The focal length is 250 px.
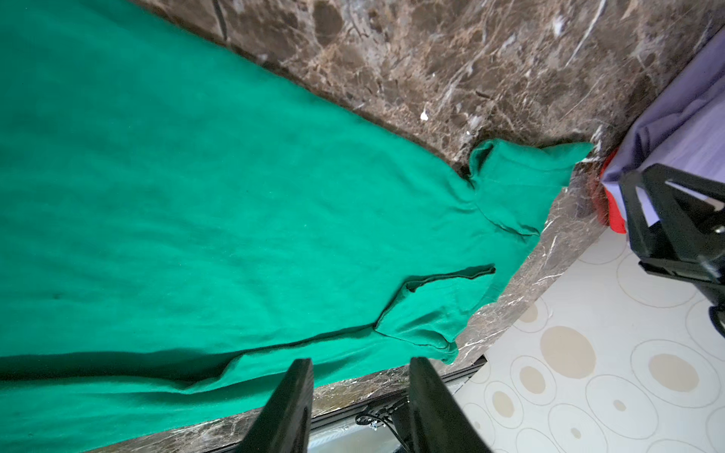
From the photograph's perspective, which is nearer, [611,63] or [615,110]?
[611,63]

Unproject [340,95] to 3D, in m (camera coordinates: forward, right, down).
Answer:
(0.152, -0.012, -0.073)

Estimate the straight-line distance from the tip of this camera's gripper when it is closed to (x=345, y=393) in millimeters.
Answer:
396

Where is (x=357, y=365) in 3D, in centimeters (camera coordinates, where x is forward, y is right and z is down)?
(35.1, -0.3, 17.9)

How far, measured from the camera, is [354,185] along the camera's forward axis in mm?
186

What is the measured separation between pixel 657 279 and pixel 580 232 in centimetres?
21.3

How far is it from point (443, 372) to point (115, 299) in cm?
64.8

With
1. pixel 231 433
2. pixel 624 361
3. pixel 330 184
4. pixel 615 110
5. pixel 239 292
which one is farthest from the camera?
pixel 624 361

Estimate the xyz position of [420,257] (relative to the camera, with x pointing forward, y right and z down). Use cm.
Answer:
(27.5, 6.6, 3.1)

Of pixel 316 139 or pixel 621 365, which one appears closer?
pixel 316 139

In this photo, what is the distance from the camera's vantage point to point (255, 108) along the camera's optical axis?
13.4cm

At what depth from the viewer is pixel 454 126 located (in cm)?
19.9

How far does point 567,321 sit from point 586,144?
497 millimetres

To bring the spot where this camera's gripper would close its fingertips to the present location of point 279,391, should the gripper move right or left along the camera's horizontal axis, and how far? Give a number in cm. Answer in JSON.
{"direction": "left", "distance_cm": 2.4}

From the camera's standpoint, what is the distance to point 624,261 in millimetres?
528

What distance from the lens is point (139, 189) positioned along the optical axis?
133 mm

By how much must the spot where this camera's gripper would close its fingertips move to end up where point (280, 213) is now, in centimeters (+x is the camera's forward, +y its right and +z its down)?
(8.0, -5.4, -5.9)

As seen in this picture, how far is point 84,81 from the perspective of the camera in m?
0.104

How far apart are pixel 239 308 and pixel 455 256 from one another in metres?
0.235

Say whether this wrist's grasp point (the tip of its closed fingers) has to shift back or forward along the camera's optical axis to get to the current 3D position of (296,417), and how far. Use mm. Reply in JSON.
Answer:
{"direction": "back", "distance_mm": 22}

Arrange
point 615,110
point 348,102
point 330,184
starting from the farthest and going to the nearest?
point 615,110, point 330,184, point 348,102

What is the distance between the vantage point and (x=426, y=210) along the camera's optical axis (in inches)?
9.26

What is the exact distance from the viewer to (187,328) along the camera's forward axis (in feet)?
0.652

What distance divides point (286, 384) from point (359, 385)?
413 mm

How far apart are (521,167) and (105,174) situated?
0.307 metres

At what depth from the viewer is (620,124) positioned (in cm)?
29.7

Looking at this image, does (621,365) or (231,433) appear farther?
(621,365)
